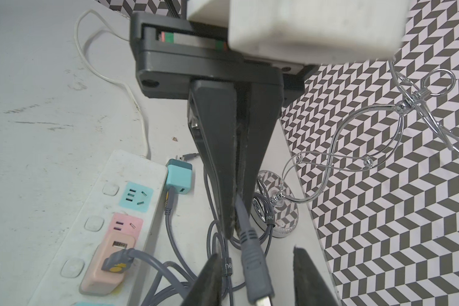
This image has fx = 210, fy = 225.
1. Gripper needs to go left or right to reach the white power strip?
Left, judging by the image.
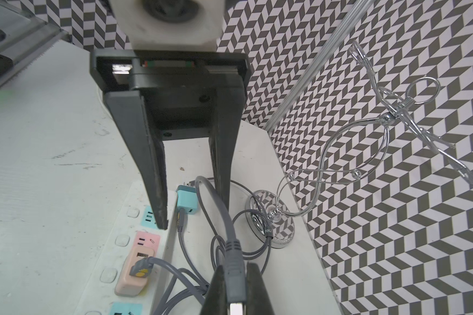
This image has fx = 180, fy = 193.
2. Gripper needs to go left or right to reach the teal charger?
Left, judging by the image.
